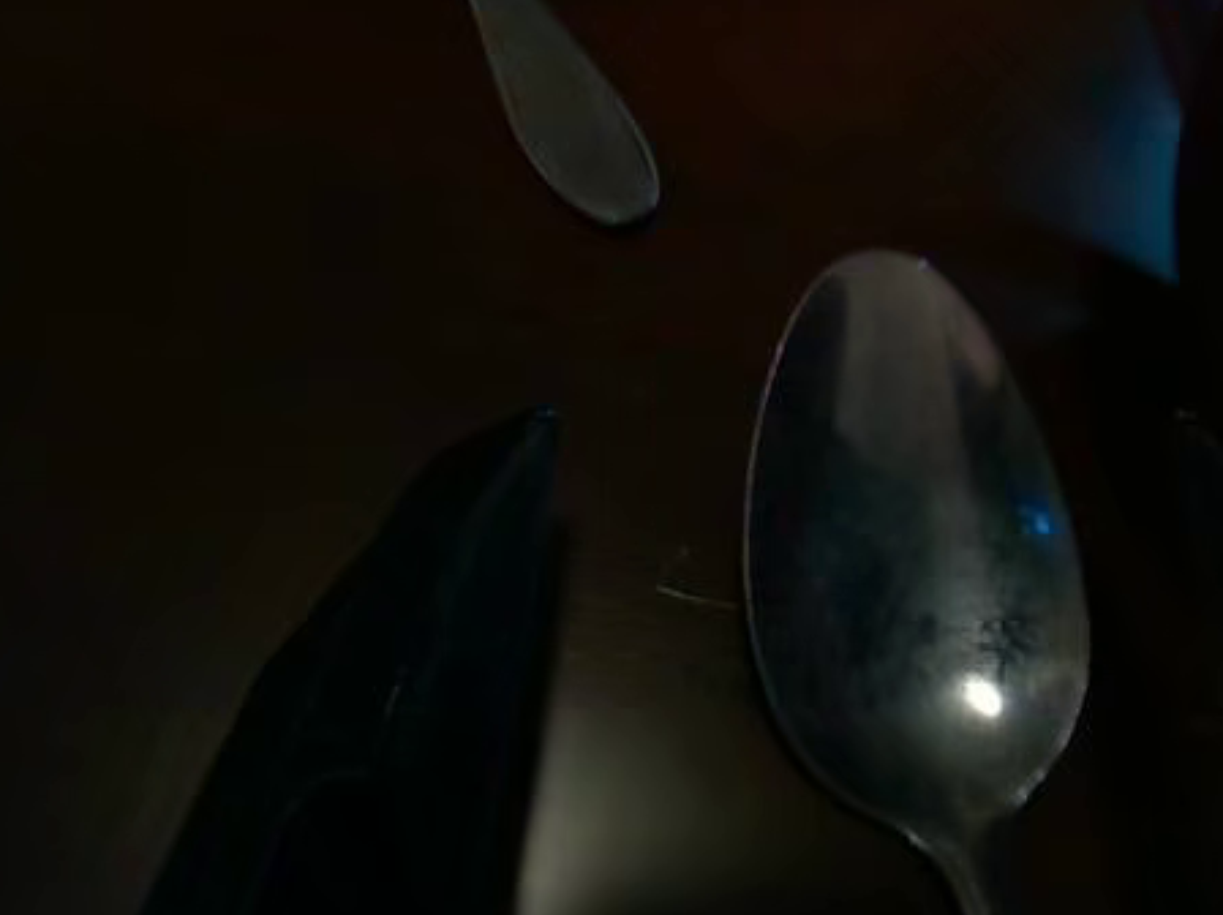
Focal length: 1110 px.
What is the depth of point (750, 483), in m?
0.150
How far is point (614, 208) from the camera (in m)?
0.154
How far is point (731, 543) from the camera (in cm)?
14.5
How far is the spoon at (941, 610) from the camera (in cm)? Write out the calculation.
Actual size ≈ 4.1 cm
Edge pixels: (747, 610), (1088, 610)
Size in the image = 1088 - 747 = 341 px
Depth = focal length · actual size / size in the image = 1110 · 4.1 / 341 = 13.3 cm
